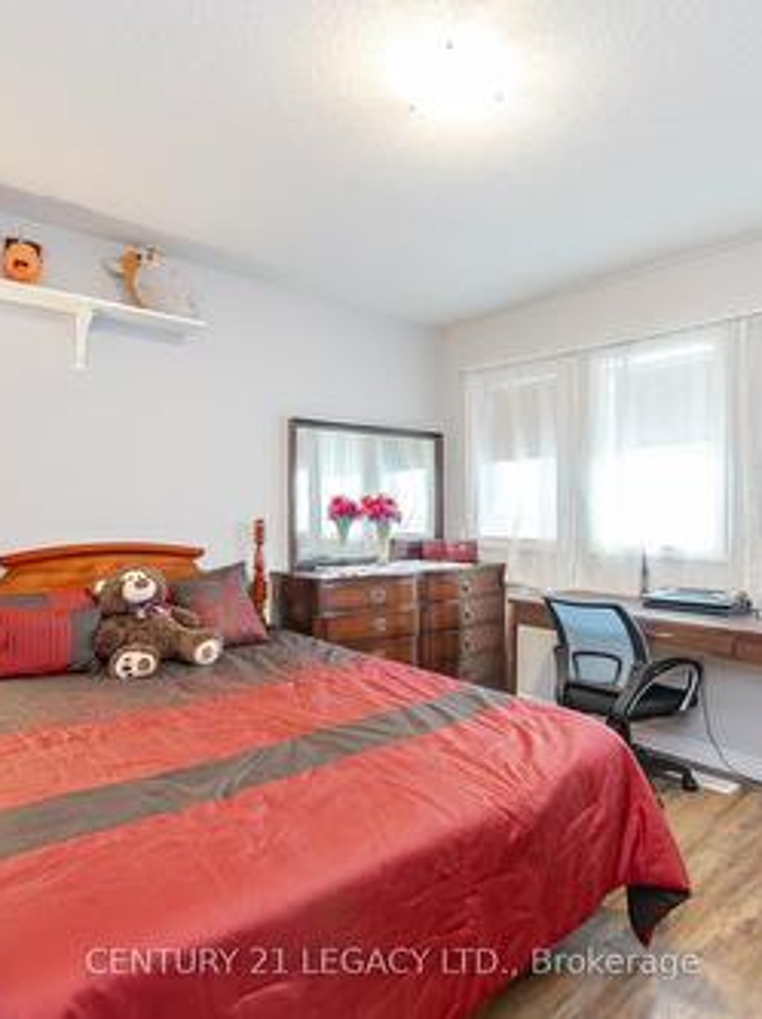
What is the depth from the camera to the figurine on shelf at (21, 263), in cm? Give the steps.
Edges: (21, 237), (21, 283)
Actual size across the line of sight ≈ 18.5 cm
Apparent size = 283 − 237 = 46 px
Focal length ≈ 650 px
Distance from the camera = focal length × actual size / apparent size = 650 × 18.5 / 46 = 261.4 cm
